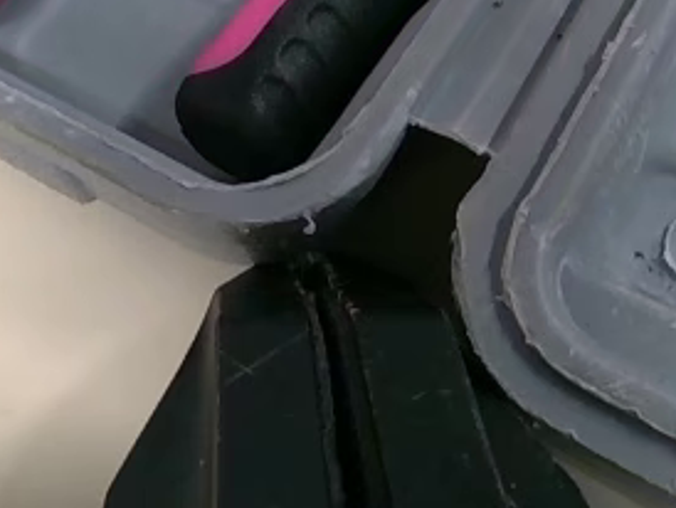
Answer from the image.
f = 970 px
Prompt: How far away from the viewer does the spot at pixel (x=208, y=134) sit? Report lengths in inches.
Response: That's 3.6 in.

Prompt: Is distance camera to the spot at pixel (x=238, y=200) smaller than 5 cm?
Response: no

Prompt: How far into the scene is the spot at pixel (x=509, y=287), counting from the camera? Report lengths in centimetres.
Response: Looks like 7.8 cm.

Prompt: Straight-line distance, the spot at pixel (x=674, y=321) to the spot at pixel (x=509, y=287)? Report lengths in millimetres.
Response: Straight line: 18 mm.

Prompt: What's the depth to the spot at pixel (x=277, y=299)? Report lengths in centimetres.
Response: 8.2 cm or so.

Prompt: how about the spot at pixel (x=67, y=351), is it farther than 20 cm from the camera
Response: no

